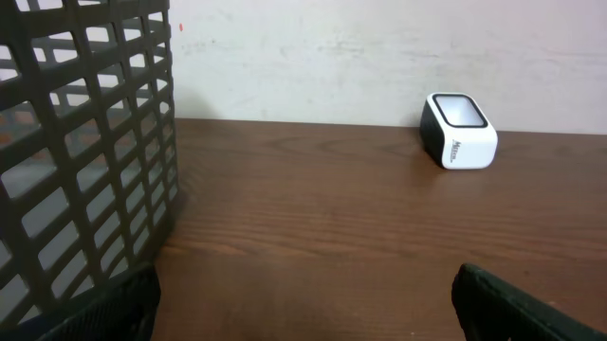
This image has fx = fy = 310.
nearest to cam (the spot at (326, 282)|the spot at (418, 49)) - The spot at (326, 282).
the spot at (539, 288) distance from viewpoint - 30.0 centimeters.
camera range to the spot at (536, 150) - 56.6 centimeters.
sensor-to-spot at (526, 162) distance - 52.5 centimeters.
